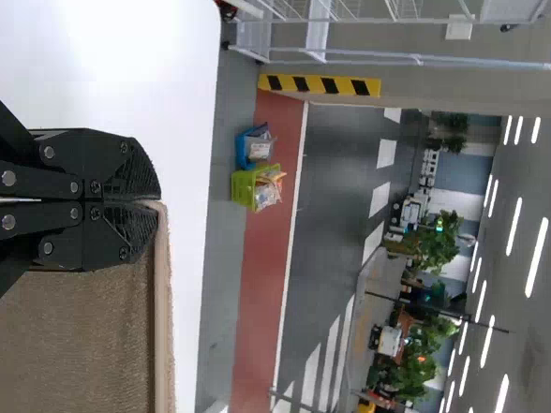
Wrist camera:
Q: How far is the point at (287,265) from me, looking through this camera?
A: Approximately 348.5 centimeters
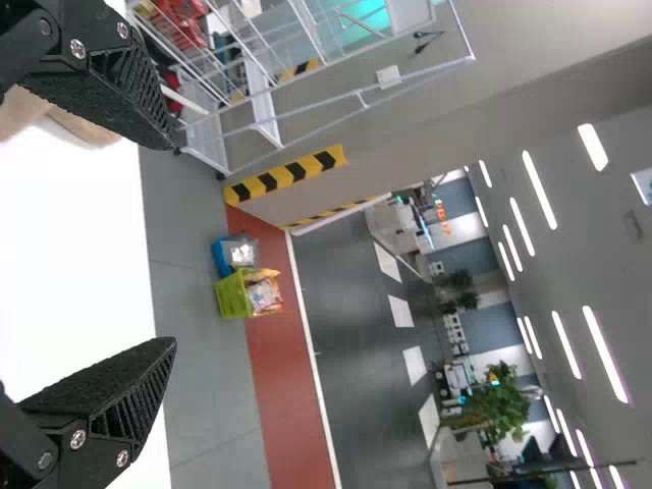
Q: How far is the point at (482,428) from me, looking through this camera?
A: Approximately 769.5 centimeters
